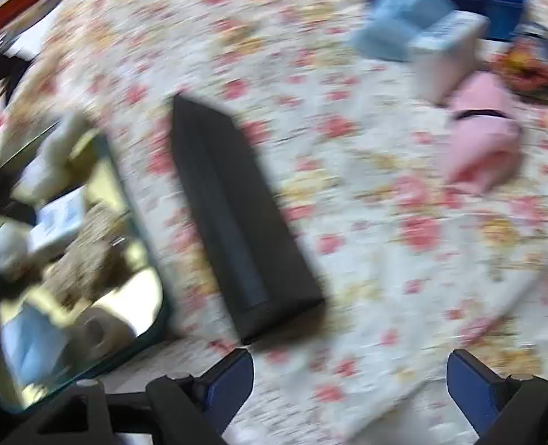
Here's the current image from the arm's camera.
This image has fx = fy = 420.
Determine whether the white pack at [447, 48] is located at a distance greater than 0.6 metres from the camera.
a) No b) Yes
a)
Between the surface at [50, 90] and the long black box at [236, 216], what's the distance?
a) 0.413 metres b) 0.230 metres
a)
Camera distance of the light blue cloth at [399, 23]?
a) 0.295 metres b) 0.146 metres
a)
Estimate the camera's range to the surface at [98, 217].
a) 0.188 metres b) 0.097 metres c) 0.709 metres d) 0.365 metres
d)
Quick one: depth of the colourful packet at [534, 65]?
a) 0.254 metres b) 0.149 metres
a)
please estimate depth for the long black box at [236, 216]
a) 0.434 metres b) 0.226 metres
b)
Tell me if the surface at [210, 23] is farther away than the floral bedspread at [399, 221].
a) Yes b) No
a)
